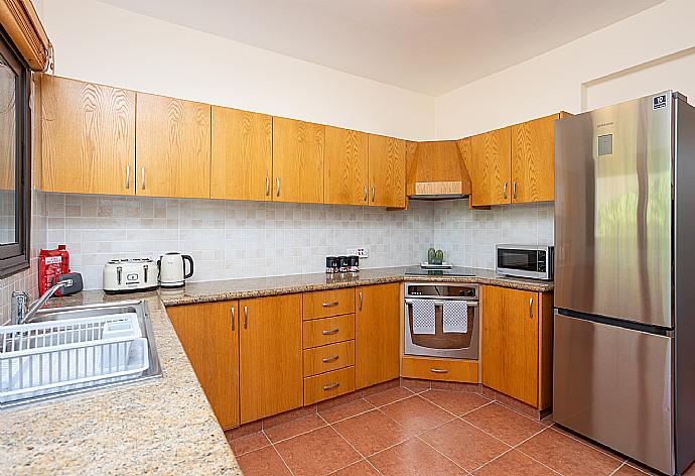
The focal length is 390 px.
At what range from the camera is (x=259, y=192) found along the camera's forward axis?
271 centimetres

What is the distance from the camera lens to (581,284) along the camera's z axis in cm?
233

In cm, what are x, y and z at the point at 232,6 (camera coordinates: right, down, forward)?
(-74, -148, 249)

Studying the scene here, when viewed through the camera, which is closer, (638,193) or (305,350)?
(638,193)

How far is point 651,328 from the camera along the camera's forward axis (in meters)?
2.04

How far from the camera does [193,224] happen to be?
2816 millimetres

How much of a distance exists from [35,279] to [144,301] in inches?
23.2

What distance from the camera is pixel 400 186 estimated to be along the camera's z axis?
11.3ft

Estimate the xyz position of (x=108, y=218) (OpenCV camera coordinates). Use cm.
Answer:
(-155, -13, 252)

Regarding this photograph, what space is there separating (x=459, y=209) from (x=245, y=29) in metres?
2.46

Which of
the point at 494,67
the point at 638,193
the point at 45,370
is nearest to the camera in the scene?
the point at 45,370

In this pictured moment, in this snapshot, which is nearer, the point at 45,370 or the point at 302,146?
the point at 45,370

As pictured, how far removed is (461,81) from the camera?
372cm

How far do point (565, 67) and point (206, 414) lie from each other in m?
3.39

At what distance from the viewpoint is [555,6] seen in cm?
247

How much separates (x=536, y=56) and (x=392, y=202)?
1668 mm

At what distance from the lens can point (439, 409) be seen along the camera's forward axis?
110 inches

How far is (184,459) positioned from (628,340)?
2309 millimetres

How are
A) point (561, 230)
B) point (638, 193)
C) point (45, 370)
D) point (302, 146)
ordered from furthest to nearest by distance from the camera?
1. point (302, 146)
2. point (561, 230)
3. point (638, 193)
4. point (45, 370)

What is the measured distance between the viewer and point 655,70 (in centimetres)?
260

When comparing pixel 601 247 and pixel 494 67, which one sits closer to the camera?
pixel 601 247

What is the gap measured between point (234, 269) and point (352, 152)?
1306 millimetres

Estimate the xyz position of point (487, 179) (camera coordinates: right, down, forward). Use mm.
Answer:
(1147, -485, 3203)
